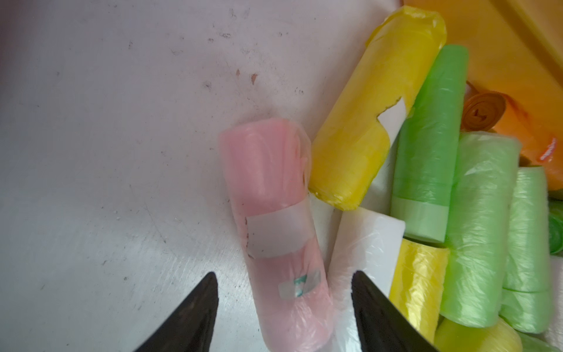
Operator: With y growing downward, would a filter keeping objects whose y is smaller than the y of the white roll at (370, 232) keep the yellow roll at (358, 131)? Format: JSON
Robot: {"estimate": "yes"}
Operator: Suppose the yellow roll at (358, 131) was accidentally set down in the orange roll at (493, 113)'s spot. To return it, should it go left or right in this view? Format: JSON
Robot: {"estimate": "left"}
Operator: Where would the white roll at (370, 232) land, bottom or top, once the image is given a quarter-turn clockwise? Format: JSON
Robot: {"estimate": "bottom"}
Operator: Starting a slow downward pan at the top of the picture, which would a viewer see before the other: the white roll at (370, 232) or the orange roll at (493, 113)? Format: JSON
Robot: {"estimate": "the orange roll"}
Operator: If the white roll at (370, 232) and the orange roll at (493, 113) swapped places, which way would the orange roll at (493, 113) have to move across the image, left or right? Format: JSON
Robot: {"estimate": "left"}
